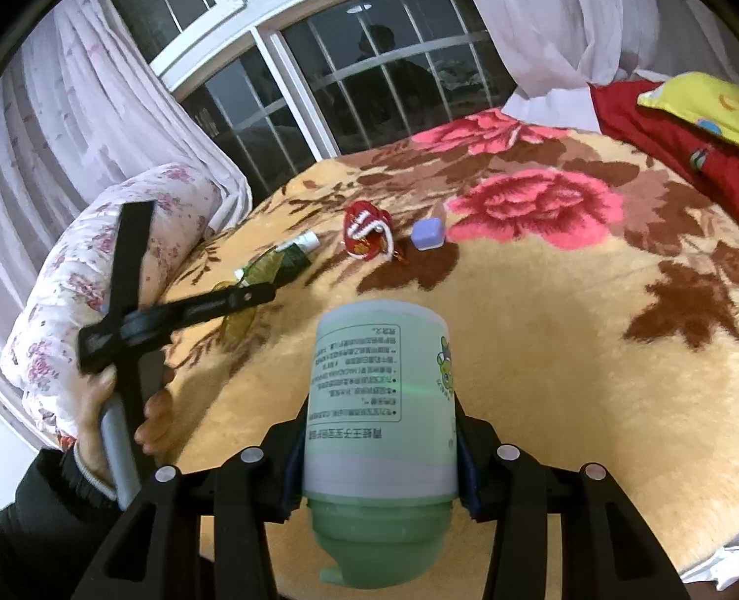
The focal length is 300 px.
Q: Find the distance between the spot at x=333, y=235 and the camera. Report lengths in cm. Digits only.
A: 38.8
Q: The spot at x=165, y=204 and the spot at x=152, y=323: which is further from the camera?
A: spot at x=165, y=204
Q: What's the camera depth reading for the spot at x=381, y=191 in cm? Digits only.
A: 45.6
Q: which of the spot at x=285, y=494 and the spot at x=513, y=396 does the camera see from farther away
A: spot at x=513, y=396
